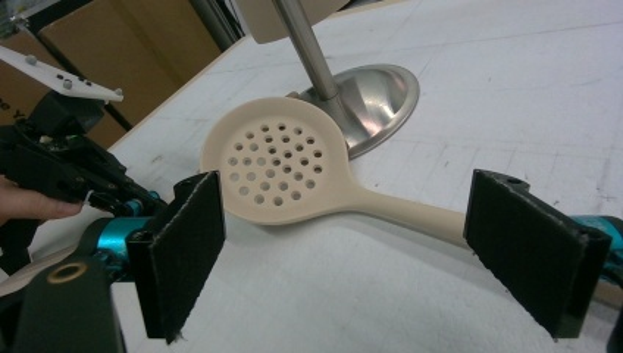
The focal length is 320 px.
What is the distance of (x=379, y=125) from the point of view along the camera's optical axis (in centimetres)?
23.6

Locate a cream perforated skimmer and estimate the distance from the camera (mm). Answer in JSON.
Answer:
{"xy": [275, 163], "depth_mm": 233}

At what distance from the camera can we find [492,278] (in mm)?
136

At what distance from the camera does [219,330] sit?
0.18 m

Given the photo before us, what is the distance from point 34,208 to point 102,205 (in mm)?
46

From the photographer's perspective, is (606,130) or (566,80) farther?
(566,80)

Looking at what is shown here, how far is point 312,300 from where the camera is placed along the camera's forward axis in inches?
6.55

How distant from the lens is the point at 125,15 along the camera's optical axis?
167.8 centimetres

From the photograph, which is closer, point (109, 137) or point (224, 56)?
point (224, 56)

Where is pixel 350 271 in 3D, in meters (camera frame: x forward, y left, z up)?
(0.169, -0.021, -0.050)

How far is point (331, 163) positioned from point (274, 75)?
0.25 metres

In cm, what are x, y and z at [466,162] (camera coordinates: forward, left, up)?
(18.6, -9.1, 0.9)

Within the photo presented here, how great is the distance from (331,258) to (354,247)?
0.01 meters

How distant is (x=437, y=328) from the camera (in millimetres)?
132

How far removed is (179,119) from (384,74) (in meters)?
0.33

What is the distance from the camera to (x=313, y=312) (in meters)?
0.16

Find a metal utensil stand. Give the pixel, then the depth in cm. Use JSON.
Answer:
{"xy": [368, 88], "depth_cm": 26.8}

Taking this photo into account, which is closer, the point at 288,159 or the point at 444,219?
the point at 444,219

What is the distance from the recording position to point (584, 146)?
6.32 inches
